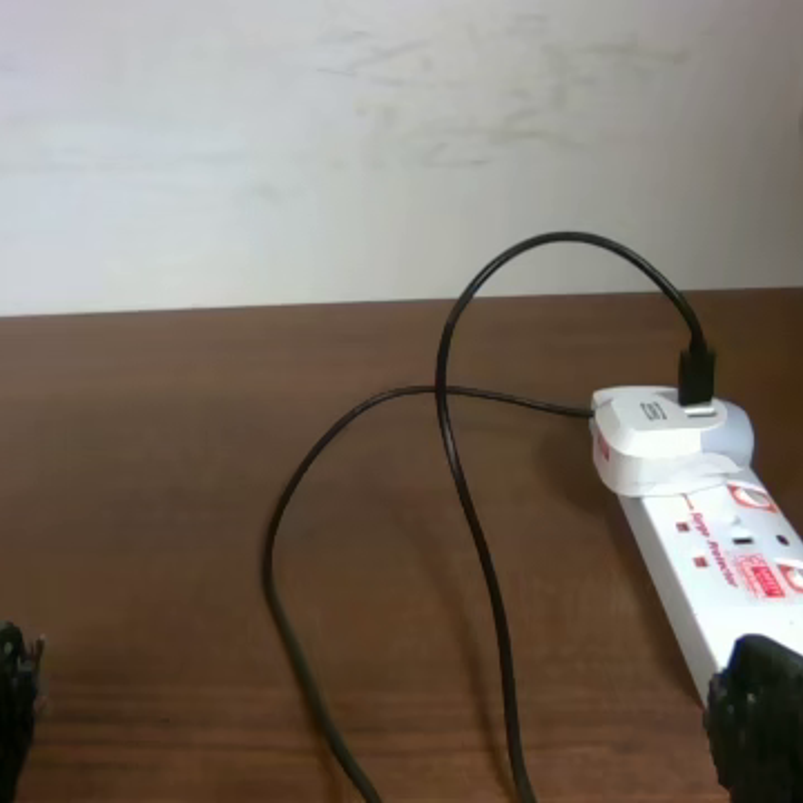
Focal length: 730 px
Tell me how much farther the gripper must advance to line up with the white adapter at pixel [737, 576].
Close to 17 centimeters.

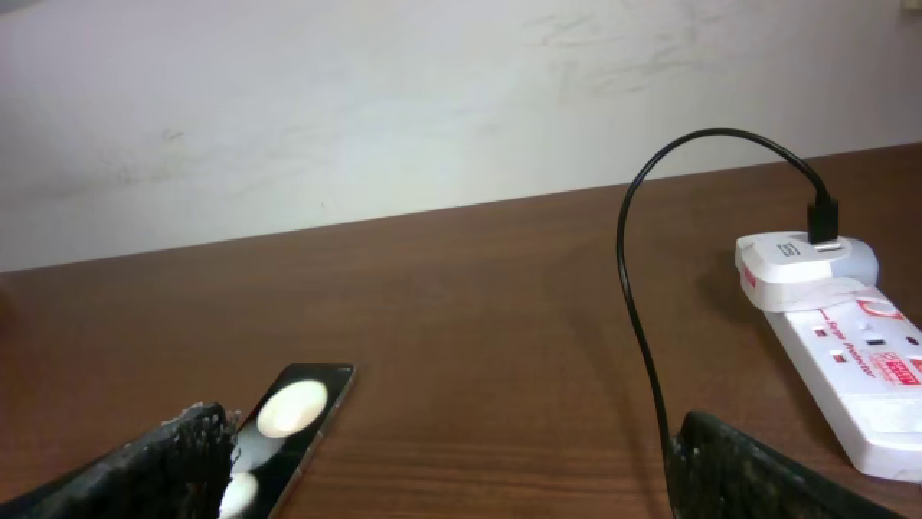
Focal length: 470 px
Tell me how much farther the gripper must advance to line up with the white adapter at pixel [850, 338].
Close to 16 centimeters.

